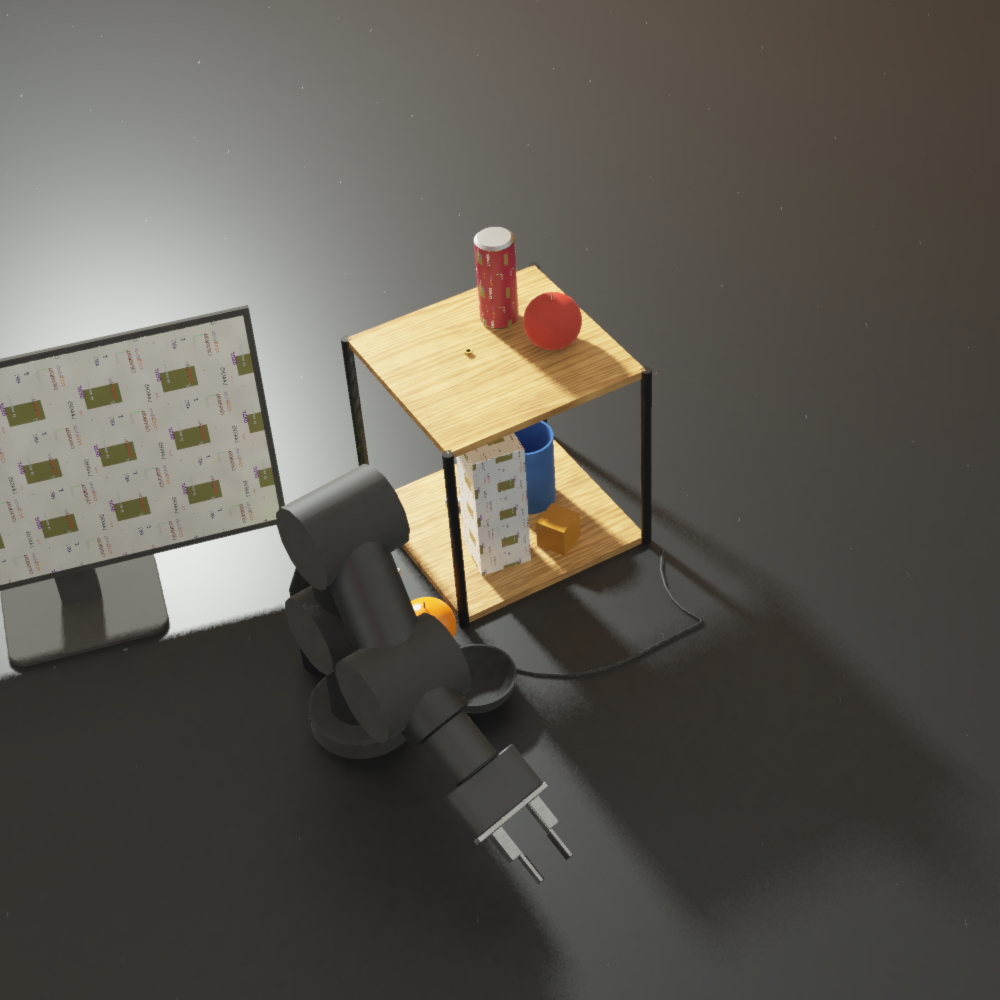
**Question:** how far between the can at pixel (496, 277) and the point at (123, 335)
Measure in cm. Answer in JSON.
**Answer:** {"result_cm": 49}

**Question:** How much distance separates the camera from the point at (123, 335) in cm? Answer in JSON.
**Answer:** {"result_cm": 225}

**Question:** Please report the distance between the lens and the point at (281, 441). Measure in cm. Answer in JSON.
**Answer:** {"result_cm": 277}

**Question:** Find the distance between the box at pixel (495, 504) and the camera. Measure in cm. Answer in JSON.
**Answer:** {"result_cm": 244}

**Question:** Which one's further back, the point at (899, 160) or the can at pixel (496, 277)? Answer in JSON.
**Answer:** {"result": "point at (899, 160)"}

